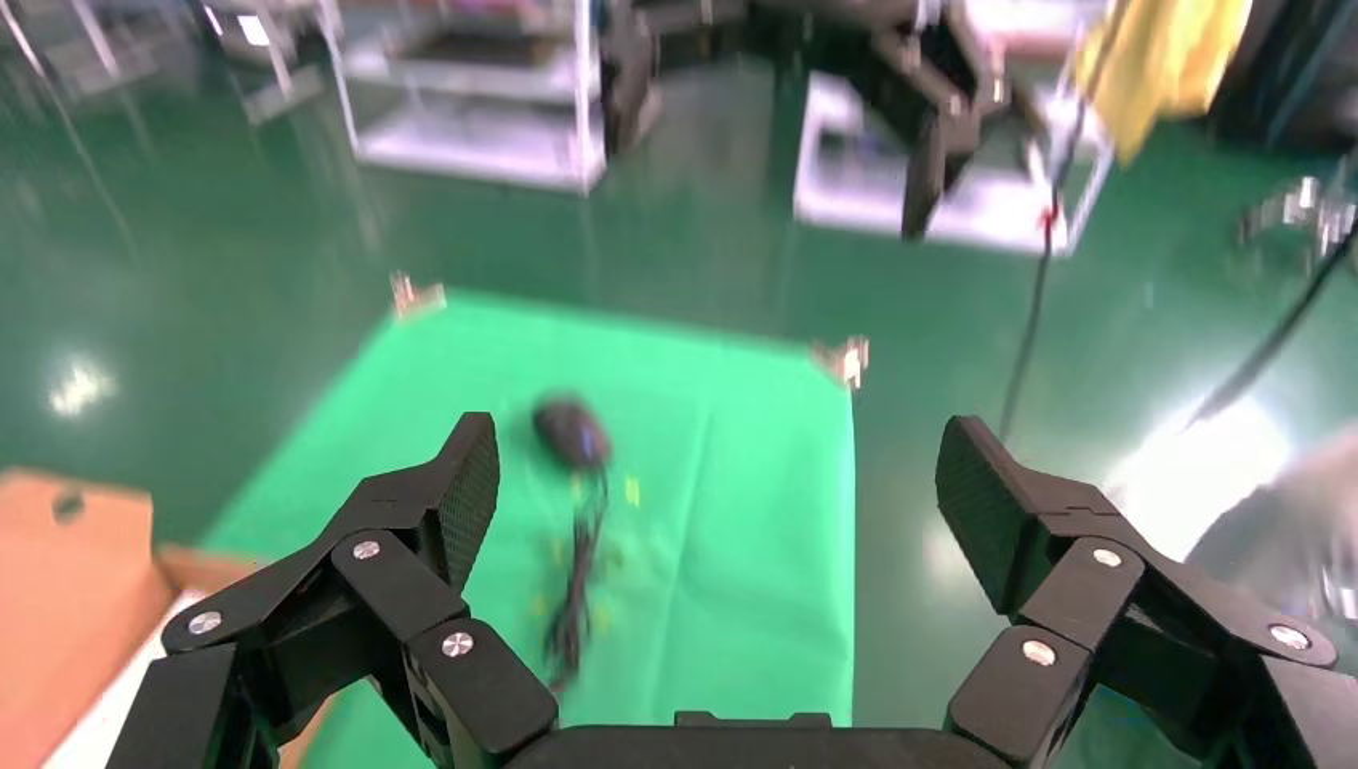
A gripper closing on the mouse needs an opening of about 5.3 cm.
From the viewpoint of this photo, the mouse is 65.5 cm away.
